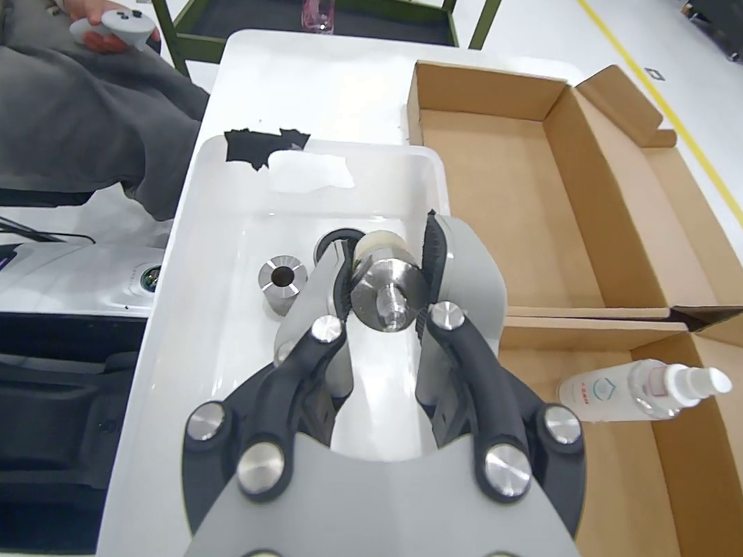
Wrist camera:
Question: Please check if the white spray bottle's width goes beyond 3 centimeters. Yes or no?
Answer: yes

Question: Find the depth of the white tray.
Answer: It's 20.7 centimeters away.

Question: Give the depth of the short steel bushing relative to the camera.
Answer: I'd estimate 27.4 centimeters.

